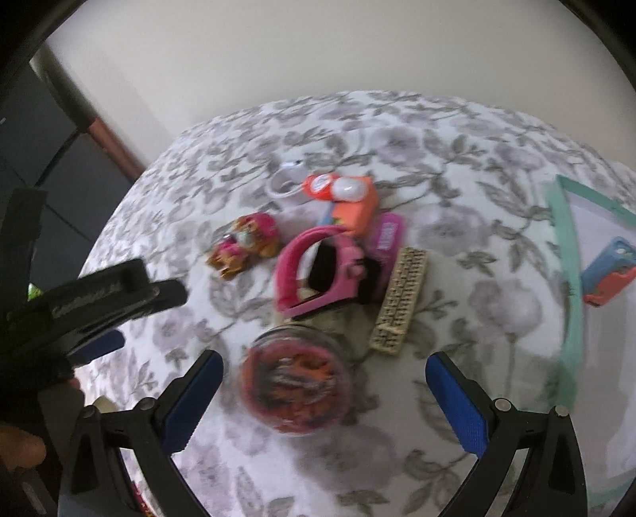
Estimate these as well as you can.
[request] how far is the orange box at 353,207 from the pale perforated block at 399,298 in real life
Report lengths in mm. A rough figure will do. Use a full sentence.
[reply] Going straight from the pale perforated block at 399,298 to the orange box at 353,207 covers 87 millimetres.
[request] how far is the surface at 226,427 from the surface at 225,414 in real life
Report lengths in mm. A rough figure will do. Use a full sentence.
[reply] Going straight from the surface at 225,414 to the surface at 226,427 covers 11 millimetres.
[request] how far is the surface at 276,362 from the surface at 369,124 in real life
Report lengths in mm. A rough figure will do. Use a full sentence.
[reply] Going straight from the surface at 369,124 to the surface at 276,362 covers 325 millimetres.
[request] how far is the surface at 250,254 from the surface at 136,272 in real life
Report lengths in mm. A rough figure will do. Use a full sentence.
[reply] Going straight from the surface at 136,272 to the surface at 250,254 covers 148 millimetres.
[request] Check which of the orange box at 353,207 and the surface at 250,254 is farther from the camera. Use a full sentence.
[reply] Out of the orange box at 353,207 and the surface at 250,254, the one further from the camera is the surface at 250,254.
